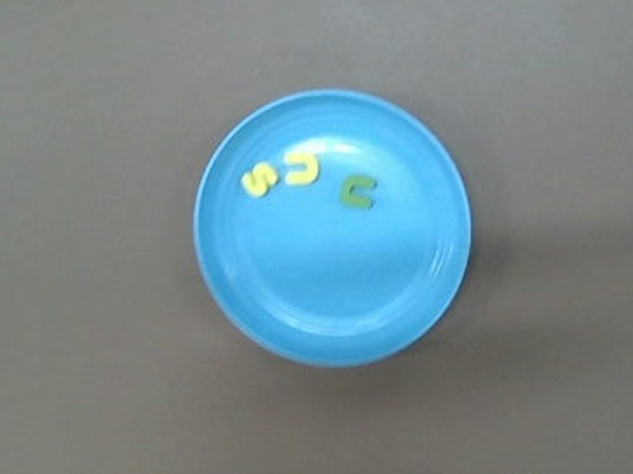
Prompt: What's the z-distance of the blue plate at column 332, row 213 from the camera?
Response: 49.4 cm

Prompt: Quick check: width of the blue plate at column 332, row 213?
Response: 19.6 cm

